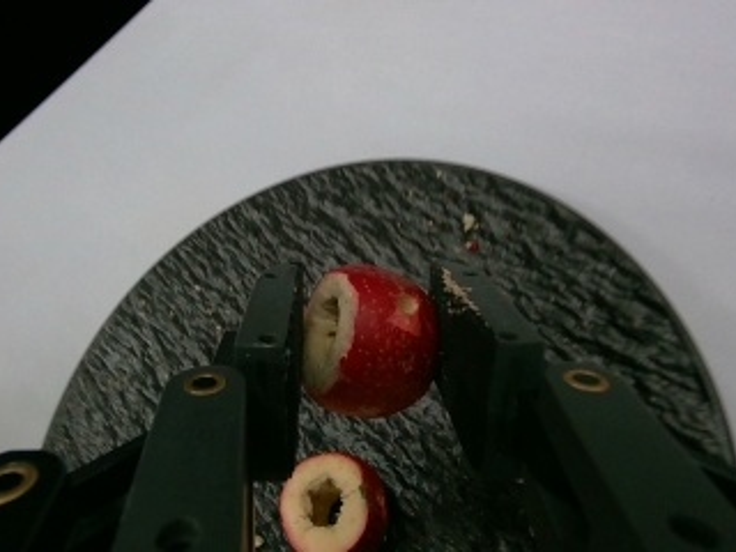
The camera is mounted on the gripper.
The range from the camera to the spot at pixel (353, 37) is 12.0 in.
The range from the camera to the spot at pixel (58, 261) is 11.0 in.
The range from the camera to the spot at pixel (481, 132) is 8.8 in.
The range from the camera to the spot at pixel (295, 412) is 3.3 in.
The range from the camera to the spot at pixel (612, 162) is 7.5 in.
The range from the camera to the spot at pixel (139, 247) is 10.3 in.
